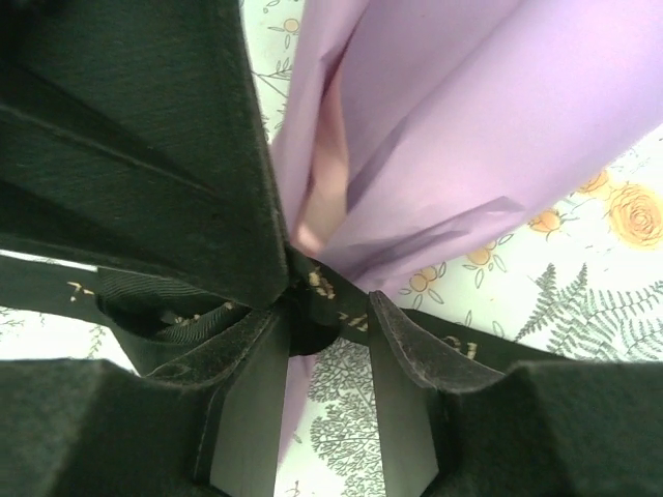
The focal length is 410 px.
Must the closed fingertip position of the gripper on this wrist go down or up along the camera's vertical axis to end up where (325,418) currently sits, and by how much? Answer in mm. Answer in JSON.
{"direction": "down", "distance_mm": 65}

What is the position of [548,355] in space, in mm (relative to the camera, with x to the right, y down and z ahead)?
(112, 57, 210)

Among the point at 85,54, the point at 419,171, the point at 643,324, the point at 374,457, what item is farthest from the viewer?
the point at 643,324

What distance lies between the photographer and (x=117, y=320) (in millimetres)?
189

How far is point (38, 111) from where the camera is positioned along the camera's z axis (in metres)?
0.062

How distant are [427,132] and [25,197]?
12.9 cm

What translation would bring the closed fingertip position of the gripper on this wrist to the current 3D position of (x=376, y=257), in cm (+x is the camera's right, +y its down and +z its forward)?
(1.9, -1.5, 1.6)

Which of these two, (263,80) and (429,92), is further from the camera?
(263,80)

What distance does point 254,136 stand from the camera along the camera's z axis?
0.263 feet

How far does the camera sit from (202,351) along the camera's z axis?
8.7 centimetres

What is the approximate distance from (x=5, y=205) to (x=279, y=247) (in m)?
0.055

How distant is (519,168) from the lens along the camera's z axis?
153mm

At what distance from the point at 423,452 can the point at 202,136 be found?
2.66 inches

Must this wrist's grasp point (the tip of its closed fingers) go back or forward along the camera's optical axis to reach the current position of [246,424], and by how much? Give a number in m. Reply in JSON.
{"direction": "back", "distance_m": 0.078}

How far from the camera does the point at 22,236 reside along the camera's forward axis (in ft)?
0.234

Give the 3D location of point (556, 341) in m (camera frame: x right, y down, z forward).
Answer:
(0.118, 0.050, 0.213)

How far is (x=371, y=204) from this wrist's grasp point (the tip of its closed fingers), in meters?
0.040

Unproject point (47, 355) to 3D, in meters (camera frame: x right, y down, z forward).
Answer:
(-0.141, 0.053, 0.198)

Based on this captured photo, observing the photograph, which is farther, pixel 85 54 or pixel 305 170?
pixel 305 170

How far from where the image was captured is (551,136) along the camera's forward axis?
0.151 m

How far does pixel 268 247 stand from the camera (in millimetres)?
101

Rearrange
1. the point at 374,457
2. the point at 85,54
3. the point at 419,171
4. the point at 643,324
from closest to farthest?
the point at 85,54
the point at 419,171
the point at 374,457
the point at 643,324

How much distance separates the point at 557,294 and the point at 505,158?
0.105m

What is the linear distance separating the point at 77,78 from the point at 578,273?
23.9 centimetres

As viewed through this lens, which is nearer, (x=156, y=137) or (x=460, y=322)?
(x=156, y=137)

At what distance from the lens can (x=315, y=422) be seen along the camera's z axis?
0.650 ft

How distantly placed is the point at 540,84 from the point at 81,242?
155 millimetres
